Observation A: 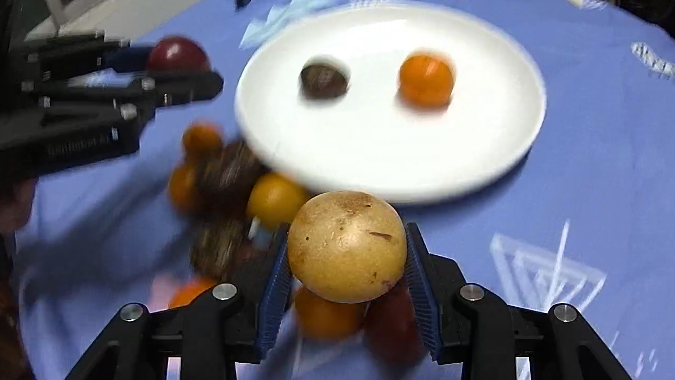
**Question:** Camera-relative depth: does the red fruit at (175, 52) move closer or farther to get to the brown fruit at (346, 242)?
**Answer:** closer

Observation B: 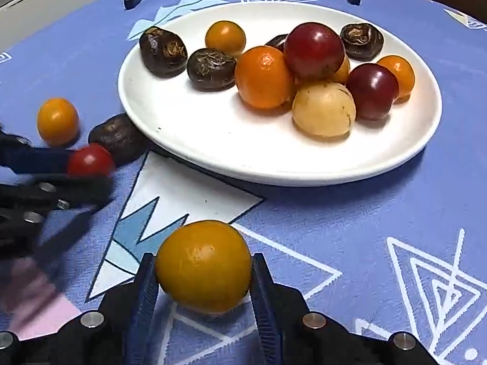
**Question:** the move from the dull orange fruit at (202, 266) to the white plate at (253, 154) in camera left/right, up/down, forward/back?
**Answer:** right 0.03 m, up 0.05 m and forward 0.09 m

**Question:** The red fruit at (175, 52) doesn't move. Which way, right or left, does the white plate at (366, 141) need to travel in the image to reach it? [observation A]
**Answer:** left

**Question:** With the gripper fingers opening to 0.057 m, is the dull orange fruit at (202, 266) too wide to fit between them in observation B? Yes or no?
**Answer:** no

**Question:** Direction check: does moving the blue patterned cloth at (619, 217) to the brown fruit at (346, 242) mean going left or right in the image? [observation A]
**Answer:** left

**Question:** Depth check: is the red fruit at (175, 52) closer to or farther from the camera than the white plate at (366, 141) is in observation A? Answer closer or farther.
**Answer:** closer

